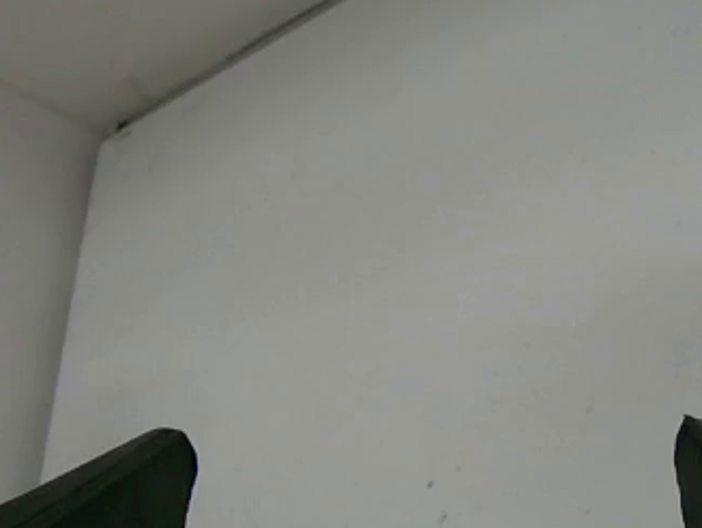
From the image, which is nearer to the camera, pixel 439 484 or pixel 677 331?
pixel 677 331

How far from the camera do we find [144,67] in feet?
3.391

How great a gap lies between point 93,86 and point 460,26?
1.722ft

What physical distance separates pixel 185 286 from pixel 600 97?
45.8 centimetres

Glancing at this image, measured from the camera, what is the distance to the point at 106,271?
0.989m

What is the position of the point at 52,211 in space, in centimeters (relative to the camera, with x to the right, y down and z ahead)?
(-35.5, -6.1, 108.3)

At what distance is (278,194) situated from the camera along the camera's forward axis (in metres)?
0.821

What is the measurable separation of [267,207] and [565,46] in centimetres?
32.3

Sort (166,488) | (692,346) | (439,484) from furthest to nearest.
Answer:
(439,484) → (692,346) → (166,488)

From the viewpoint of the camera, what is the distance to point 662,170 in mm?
541

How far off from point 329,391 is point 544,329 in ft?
0.647

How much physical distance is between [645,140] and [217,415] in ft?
1.423

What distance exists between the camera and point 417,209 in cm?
68.5

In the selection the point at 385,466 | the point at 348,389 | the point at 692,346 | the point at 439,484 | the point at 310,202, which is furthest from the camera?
the point at 310,202

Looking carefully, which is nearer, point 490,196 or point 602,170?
point 602,170

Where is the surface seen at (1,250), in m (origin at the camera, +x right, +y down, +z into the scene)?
(-0.392, -0.013, 1.020)

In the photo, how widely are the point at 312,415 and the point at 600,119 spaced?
0.317 m

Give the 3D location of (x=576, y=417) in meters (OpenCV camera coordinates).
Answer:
(0.142, 0.097, 0.519)

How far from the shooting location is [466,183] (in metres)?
0.657

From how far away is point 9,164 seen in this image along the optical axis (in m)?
1.062

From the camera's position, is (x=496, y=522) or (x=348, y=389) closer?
(x=496, y=522)

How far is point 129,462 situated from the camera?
12.7 centimetres

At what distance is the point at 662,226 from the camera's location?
52.6cm
